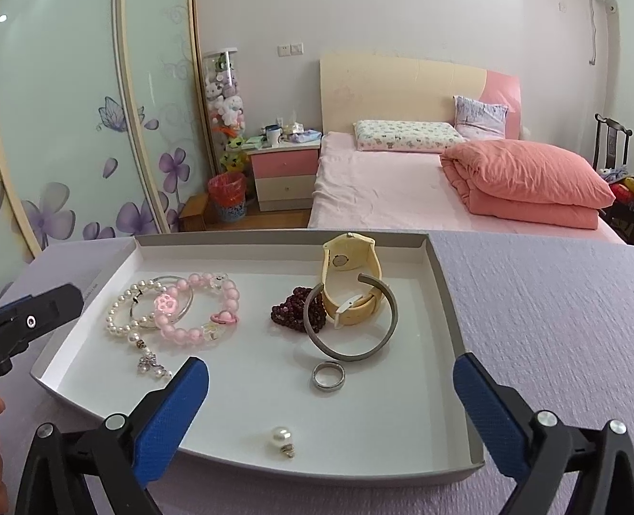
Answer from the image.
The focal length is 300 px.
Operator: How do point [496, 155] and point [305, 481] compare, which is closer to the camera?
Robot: Point [305, 481].
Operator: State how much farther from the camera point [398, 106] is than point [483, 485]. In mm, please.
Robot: 1671 mm.
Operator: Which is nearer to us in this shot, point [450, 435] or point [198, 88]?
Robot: Point [450, 435].
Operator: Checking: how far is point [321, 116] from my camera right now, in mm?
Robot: 1927 mm.
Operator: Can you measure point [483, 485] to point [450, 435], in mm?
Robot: 40 mm.
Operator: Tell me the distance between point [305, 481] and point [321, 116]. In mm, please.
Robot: 2127 mm.
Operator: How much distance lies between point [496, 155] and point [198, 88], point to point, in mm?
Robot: 1960 mm.
